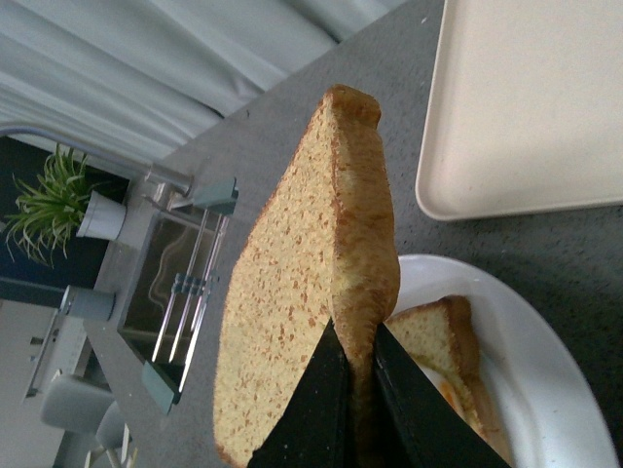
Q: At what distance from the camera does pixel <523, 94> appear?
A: About 25.0 centimetres
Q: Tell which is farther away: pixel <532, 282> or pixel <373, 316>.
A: Pixel <532, 282>
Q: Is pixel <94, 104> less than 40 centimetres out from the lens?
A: Nope
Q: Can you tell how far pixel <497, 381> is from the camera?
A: About 19.4 centimetres
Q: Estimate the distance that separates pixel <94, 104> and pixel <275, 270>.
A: About 90.3 centimetres
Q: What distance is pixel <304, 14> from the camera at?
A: About 46.9 centimetres
